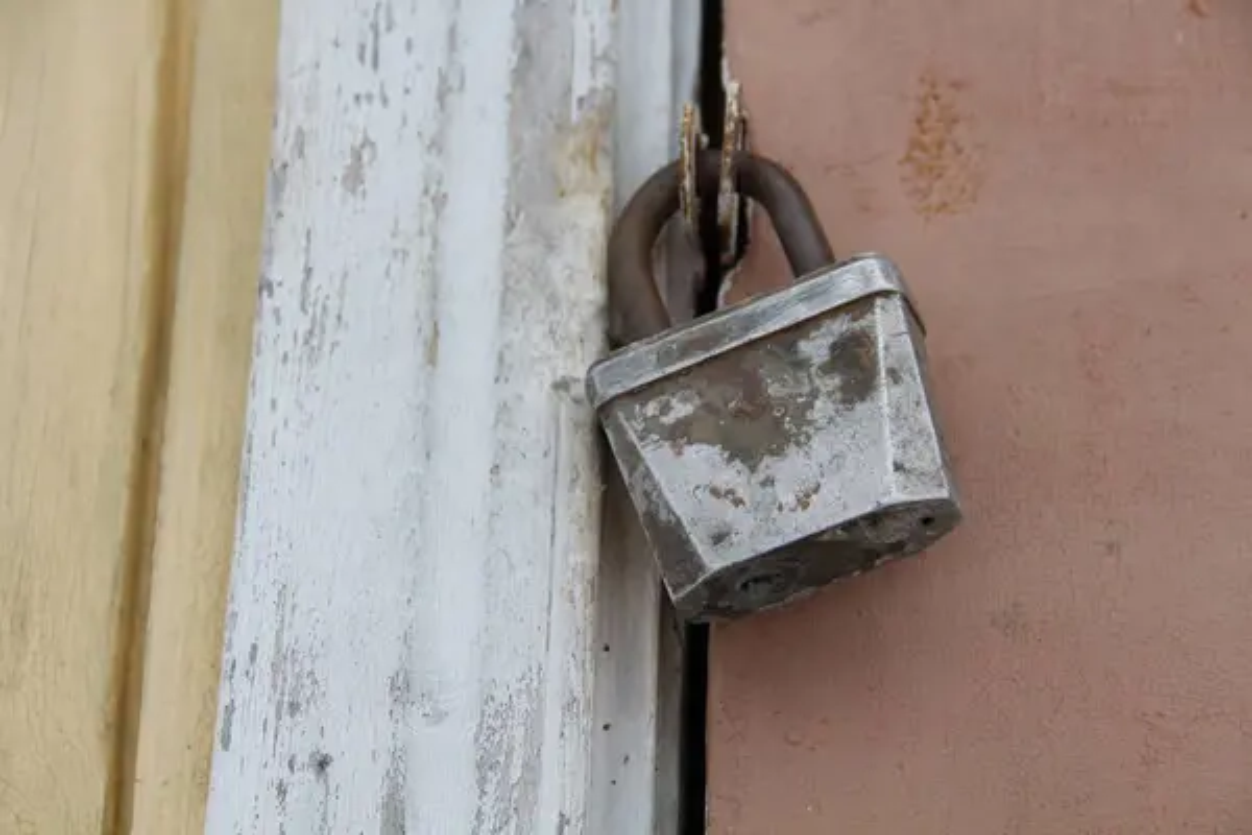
(1) width of the padlock in meters? Format: JSON
Solution: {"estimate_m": 0.070}
(2) Report the depth value at the padlock. I need it in meters. Format: JSON
Solution: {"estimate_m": 0.508}
(3) please estimate depth for the rusty metal loop
I need it in meters. Format: JSON
Solution: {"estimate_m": 0.555}
